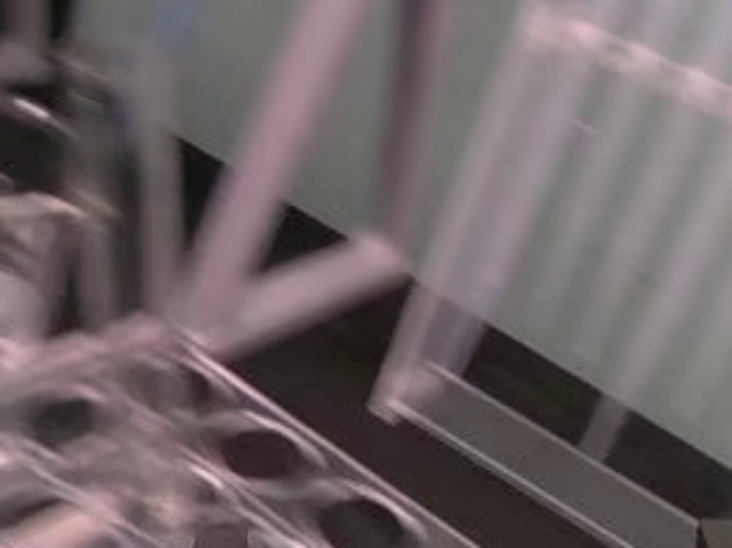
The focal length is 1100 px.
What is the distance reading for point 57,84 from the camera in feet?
2.337

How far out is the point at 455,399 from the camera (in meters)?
0.499

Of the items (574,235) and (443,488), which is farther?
(574,235)

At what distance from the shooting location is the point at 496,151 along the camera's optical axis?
16.88 inches

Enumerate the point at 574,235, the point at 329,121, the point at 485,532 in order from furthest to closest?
the point at 329,121
the point at 574,235
the point at 485,532

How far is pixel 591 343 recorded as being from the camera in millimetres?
893

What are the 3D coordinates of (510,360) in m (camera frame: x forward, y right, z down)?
(0.558, 0.074, 0.043)

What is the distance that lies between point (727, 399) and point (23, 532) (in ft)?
2.031

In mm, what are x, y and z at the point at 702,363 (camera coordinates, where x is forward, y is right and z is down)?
(835, 257, 67)

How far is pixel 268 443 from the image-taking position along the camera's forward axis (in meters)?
0.453

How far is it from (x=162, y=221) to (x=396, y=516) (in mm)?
235

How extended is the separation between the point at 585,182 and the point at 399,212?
1.075 feet

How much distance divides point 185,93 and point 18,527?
778mm

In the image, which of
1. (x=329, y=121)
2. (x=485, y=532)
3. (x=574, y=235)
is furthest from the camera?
(x=329, y=121)

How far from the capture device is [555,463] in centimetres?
47.9

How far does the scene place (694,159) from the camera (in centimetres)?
80.6

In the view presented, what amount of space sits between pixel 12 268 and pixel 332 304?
0.865 ft

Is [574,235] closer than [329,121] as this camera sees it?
Yes

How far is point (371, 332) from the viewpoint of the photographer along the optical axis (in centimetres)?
55.2

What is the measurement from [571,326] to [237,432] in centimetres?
50.5

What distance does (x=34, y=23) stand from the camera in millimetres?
687

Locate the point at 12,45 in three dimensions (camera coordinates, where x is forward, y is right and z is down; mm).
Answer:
(693, -224, -145)
